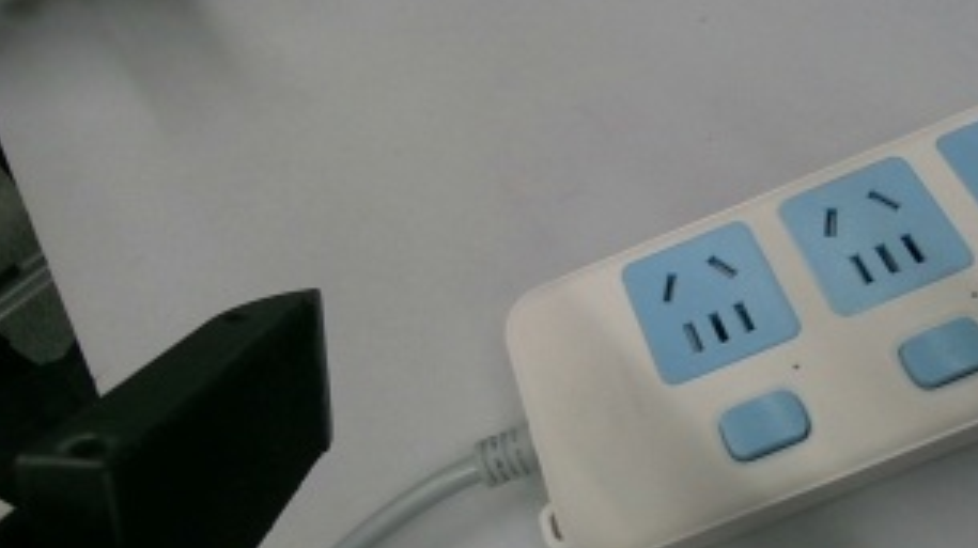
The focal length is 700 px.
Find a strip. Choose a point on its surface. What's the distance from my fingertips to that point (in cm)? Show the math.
Where the fingertips would meet: at (644, 300), depth: about 11.2 cm
Strip: at (873, 309), depth: about 15.7 cm
Ahead = object depth - fingertip depth = 15.7 - 11.2 = 4.5 cm
Right of the fingertips: about 5.5 cm
Down from the fingertips: about 0.5 cm
Distance = sqrt(ahead^2 + right^2 + down^2) = sqrt(4.5^2 + 5.5^2 + 0.5^2) = 7.1 cm
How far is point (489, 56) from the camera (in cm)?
26.6
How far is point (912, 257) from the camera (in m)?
0.159
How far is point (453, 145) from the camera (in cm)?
25.0
